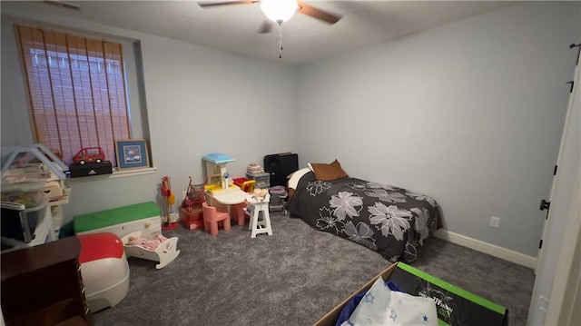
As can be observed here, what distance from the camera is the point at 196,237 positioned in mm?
2723

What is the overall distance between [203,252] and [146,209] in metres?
0.86

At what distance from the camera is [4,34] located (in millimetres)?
2158

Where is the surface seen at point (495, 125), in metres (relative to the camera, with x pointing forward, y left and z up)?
(2.27, -1.97, 0.36)

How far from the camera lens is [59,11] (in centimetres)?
216

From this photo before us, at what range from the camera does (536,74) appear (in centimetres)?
204

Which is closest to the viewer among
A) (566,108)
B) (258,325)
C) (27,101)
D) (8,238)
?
(8,238)

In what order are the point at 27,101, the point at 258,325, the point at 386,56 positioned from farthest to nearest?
the point at 386,56
the point at 27,101
the point at 258,325

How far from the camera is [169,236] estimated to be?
2.74 metres

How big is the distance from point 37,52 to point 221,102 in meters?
1.84

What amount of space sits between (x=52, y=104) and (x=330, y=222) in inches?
125

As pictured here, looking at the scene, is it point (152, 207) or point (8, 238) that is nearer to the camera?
point (8, 238)

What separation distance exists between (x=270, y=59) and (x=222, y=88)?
972mm

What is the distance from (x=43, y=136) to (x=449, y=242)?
4.43 metres

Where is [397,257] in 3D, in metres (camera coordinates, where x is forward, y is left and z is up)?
(2.25, -1.02, -0.90)

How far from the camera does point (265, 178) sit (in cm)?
375

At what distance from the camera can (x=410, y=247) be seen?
2215 mm

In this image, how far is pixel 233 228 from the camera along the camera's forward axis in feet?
9.70

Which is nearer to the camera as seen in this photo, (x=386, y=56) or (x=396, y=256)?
(x=396, y=256)

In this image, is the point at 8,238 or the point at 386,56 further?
the point at 386,56

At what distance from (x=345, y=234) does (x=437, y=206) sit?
1092 mm

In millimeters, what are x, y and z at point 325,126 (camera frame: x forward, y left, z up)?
(3895, -577, 599)

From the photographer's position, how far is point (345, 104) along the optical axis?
356 centimetres
